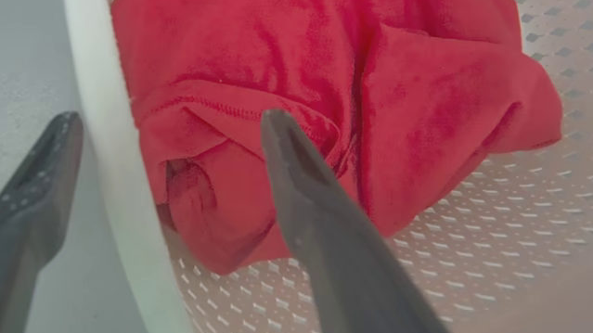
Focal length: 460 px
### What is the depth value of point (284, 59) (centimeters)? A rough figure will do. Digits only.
25

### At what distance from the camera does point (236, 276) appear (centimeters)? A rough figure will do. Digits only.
26

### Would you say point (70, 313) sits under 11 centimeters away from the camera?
Nope.

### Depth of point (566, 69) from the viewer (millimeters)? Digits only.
320

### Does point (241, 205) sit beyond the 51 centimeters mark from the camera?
Nope.

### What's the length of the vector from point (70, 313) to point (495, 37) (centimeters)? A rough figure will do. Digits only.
29

